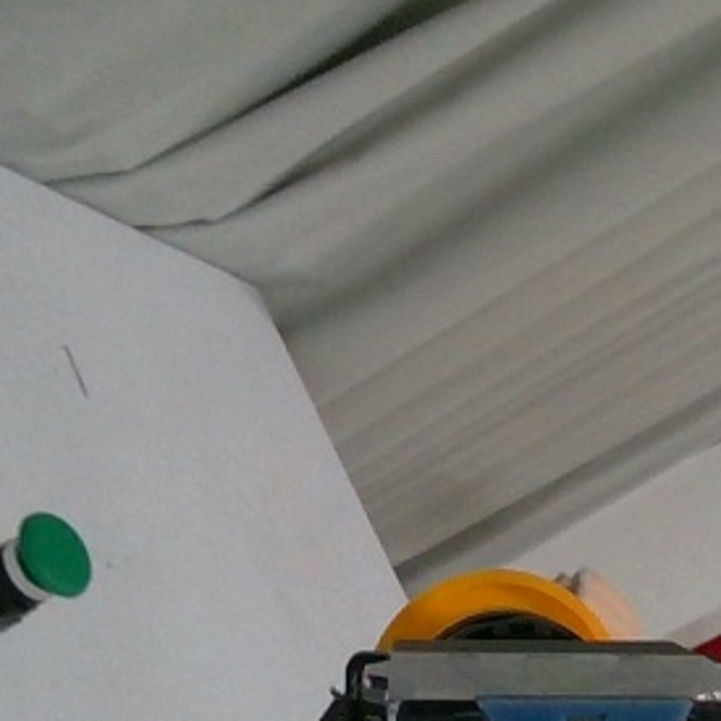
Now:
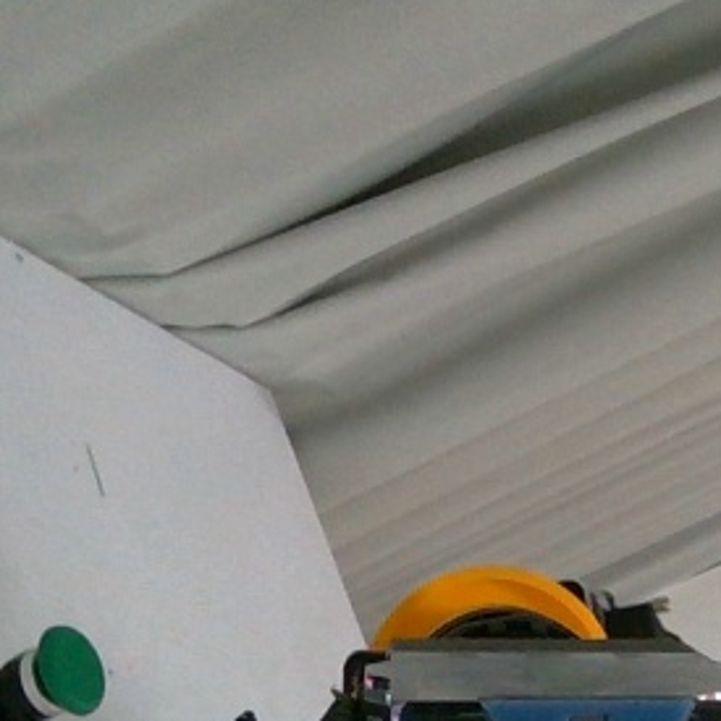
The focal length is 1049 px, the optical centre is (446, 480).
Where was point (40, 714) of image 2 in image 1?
[30, 600]
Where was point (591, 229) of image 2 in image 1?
[562, 86]
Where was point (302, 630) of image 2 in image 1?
[307, 524]
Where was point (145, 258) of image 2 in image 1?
[105, 154]
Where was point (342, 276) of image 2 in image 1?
[311, 159]
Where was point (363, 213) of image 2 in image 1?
[323, 88]
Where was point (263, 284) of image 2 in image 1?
[231, 173]
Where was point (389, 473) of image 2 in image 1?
[384, 360]
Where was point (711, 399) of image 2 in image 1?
[708, 261]
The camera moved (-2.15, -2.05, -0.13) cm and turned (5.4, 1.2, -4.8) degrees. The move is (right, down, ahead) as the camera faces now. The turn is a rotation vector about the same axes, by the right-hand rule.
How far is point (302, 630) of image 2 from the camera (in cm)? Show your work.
Match in image 1: (307, 524)
Lens distortion: small
Corrected for the turn = (307, 524) rotated by (-5.4, -1.2, 4.8) degrees = (276, 611)
Parallax in x = 276 - 302 = -26 px
Pixels from centre = 276 - 446 = -170 px
Depth = (focal length * move right - pixels from centre * move ahead) / parallax = (1049 * (-2.15) - (-170) * (-0.13)) / (-26) = (-2255.35 - 22.1) / (-26) = -2277.45 / (-26) = 87.6 cm
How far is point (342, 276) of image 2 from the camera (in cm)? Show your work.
Match in image 1: (311, 159)
Lens distortion: small
Corrected for the turn = (311, 159) rotated by (-5.4, -1.2, 4.8) degrees = (315, 253)
Parallax in x = 315 - 342 = -27 px
Pixels from centre = 315 - 446 = -131 px
Depth = (focal length * move right - pixels from centre * move ahead) / parallax = (1049 * (-2.15) - (-131) * (-0.13)) / (-27) = (-2255.35 - 17.03) / (-27) = -2272.38 / (-27) = 84.2 cm
